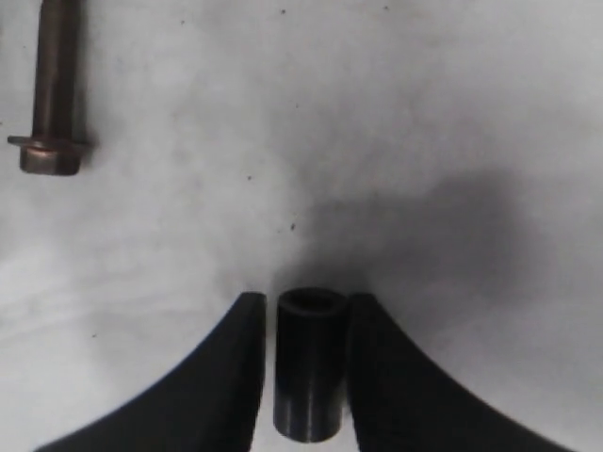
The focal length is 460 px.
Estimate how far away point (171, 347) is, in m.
0.136
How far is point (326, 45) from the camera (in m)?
0.107
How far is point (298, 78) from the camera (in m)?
0.110
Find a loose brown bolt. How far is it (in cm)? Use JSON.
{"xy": [56, 89], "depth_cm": 11.9}
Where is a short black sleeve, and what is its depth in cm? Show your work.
Pixel: (310, 368)
Opposite edges: (275, 363), (345, 368)
Size in pixels = √((345 - 275)² + (368 - 363)²) = 70 px
Real size ≈ 1.6 cm
Depth = focal length · real size / size in pixels = 460 · 1.6 / 70 = 10.5 cm
